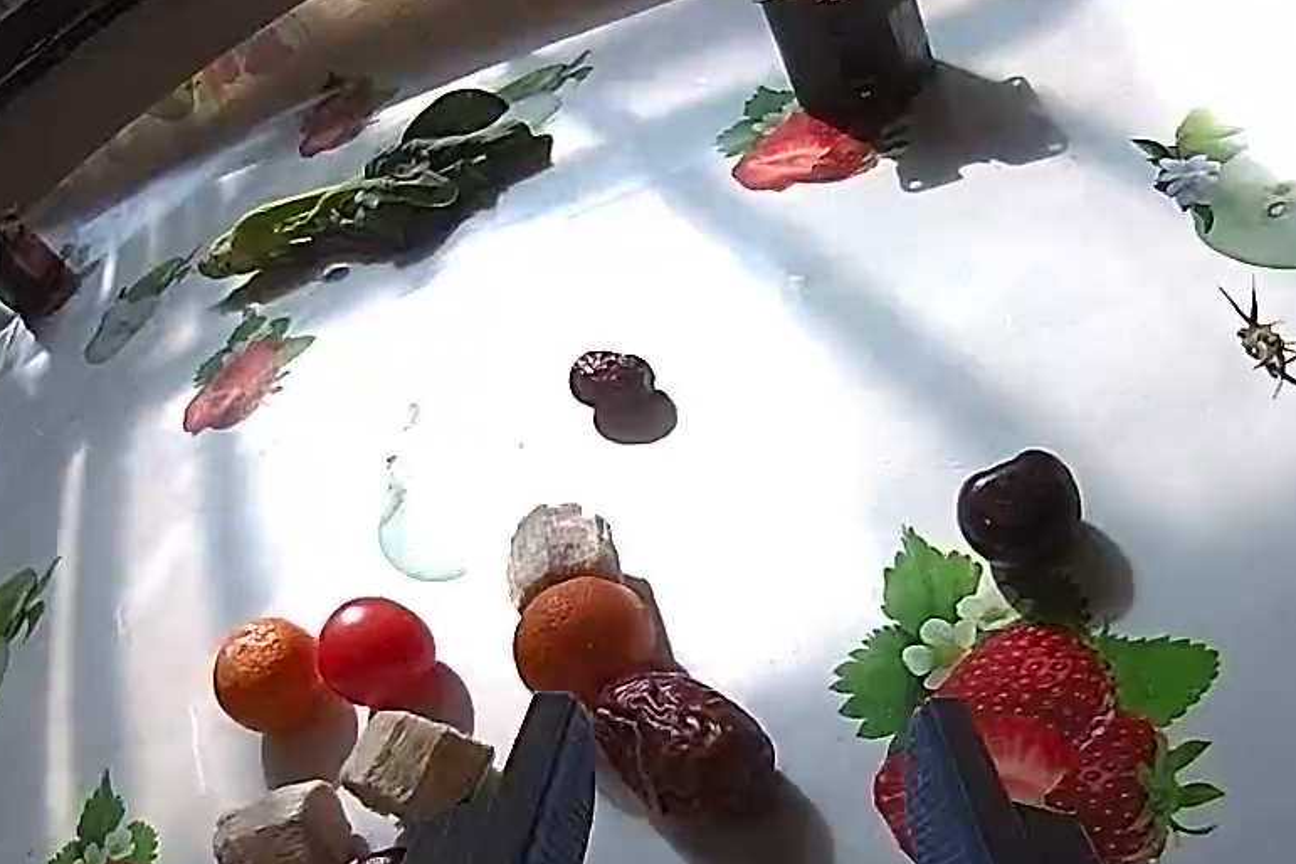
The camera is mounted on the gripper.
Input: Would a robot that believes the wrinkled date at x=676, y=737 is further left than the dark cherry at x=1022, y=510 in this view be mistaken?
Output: no
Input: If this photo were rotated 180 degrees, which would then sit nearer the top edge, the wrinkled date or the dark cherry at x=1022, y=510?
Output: the wrinkled date
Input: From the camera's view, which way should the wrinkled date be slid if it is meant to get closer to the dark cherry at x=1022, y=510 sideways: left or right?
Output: right
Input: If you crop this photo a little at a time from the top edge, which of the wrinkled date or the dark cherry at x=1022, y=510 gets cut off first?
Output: the dark cherry
